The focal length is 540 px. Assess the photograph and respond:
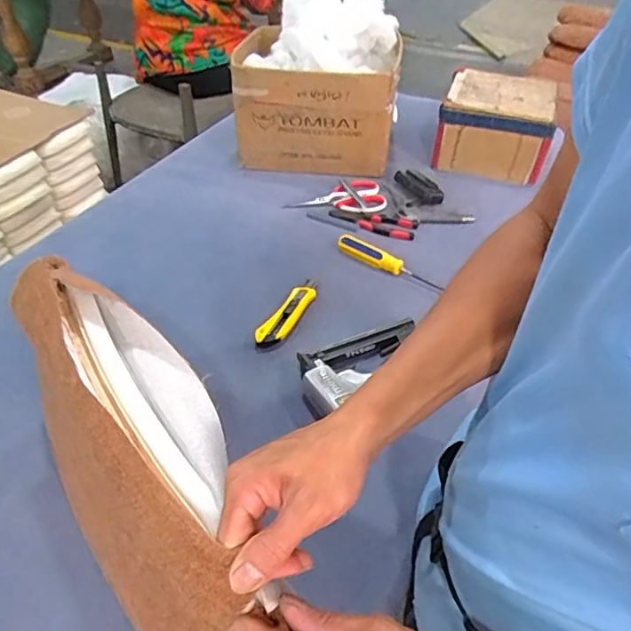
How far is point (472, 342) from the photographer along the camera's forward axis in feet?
1.226

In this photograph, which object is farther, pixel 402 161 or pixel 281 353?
pixel 402 161

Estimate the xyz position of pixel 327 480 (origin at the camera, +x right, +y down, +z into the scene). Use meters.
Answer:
(0.007, 0.097, 0.310)

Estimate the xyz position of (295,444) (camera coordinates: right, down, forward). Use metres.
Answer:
(-0.012, 0.079, 0.324)

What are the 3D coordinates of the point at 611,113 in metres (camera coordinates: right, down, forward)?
(0.151, -0.102, 0.287)

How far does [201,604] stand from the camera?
1.057 feet

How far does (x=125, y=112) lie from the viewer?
2208 millimetres

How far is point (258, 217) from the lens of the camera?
98.9cm

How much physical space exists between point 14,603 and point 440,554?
0.399m

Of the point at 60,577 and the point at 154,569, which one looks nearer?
the point at 154,569

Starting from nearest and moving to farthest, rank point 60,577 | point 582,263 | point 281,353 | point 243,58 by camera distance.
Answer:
point 582,263 < point 60,577 < point 281,353 < point 243,58

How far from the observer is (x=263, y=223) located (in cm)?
97.1

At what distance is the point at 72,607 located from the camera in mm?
484

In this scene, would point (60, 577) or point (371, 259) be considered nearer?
point (60, 577)

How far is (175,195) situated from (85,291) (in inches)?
24.24

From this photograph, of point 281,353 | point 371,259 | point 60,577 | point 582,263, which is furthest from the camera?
point 371,259

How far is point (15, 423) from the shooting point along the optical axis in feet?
2.152

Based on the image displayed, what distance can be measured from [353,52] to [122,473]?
92.1 cm

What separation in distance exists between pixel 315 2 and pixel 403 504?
91.1cm

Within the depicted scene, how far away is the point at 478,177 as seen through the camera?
1103 mm

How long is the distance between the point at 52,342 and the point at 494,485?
1.126 feet

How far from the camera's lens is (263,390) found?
0.687 meters

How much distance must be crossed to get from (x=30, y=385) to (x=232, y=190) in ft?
1.726
